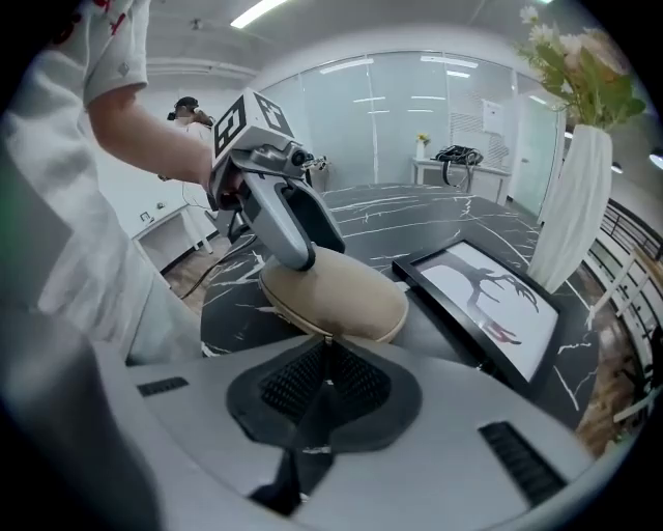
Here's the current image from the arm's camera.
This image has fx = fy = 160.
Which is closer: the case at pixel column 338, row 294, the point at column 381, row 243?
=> the case at pixel column 338, row 294
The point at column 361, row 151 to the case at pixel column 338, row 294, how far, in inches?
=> 109.0 in
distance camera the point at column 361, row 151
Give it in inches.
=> 86.4 in
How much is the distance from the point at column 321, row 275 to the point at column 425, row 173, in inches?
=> 71.0 in
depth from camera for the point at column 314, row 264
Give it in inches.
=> 5.0 in
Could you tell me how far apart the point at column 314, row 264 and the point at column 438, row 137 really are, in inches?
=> 109.5 in
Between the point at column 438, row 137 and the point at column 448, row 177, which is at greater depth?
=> the point at column 438, row 137
